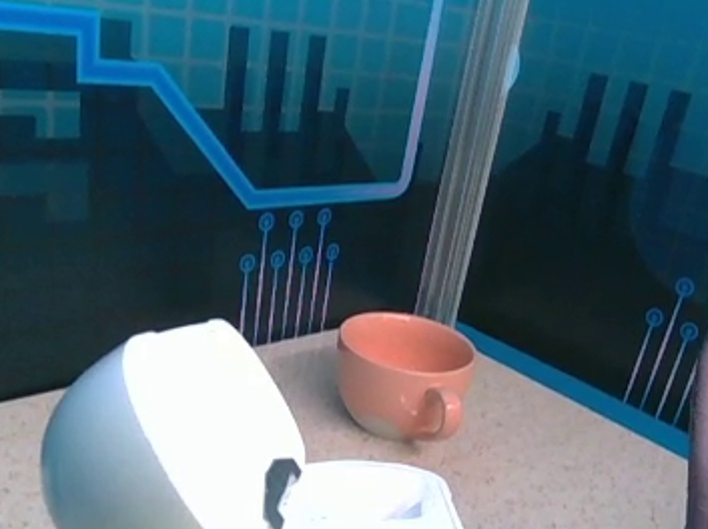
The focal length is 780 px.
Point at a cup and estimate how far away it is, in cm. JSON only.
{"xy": [400, 399], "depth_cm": 61.5}
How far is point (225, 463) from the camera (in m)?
0.064
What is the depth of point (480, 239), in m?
0.910
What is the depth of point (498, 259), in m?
0.896
